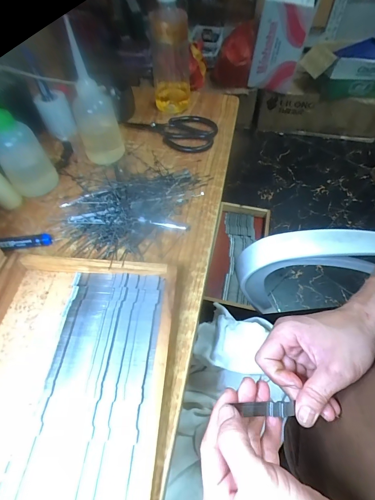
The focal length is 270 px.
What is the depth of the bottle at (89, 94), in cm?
40.4
